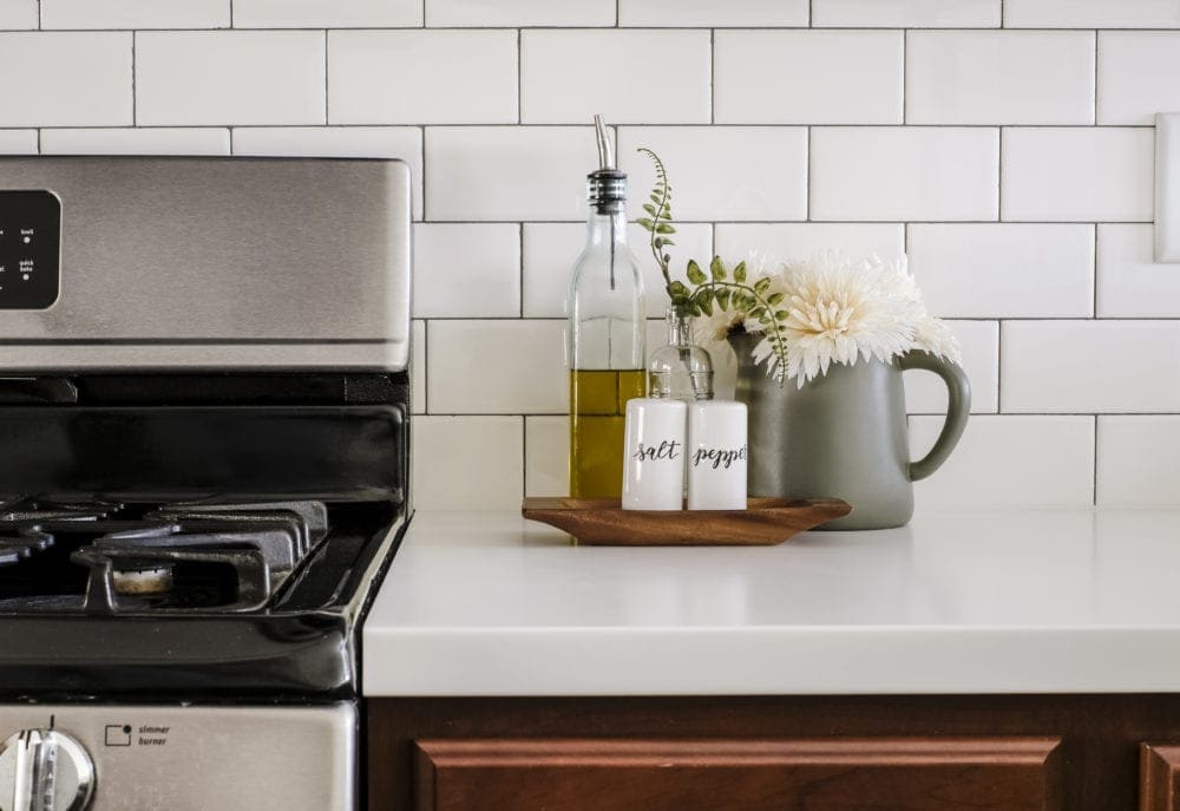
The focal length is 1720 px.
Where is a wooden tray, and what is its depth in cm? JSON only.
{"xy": [683, 522], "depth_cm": 122.0}
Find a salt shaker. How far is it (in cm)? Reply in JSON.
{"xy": [654, 455], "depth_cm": 123.9}
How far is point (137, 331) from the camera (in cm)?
132.4
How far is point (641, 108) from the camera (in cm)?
142.1
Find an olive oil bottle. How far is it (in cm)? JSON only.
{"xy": [602, 335], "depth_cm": 136.5}
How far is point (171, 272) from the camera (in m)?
1.327
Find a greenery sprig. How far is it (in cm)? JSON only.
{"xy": [716, 276], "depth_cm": 130.0}
